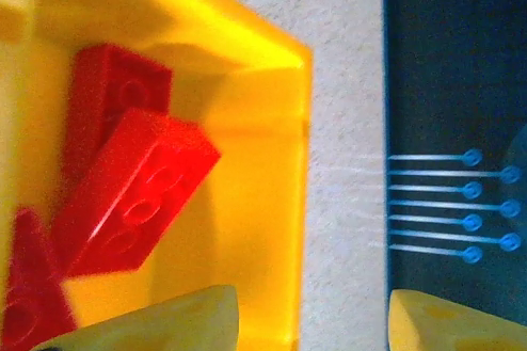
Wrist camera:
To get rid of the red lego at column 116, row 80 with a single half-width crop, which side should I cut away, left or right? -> left
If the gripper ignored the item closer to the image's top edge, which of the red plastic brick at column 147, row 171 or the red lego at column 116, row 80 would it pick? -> the red plastic brick
